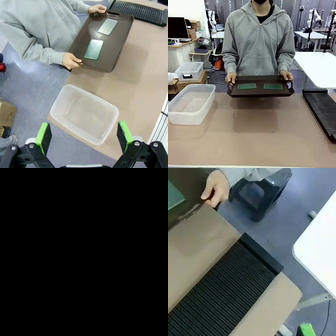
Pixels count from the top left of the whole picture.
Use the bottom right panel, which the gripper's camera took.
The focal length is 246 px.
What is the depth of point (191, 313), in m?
0.716
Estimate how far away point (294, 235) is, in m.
2.037
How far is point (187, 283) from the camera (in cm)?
76.0
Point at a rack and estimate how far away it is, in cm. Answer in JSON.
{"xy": [215, 307], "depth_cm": 74.1}
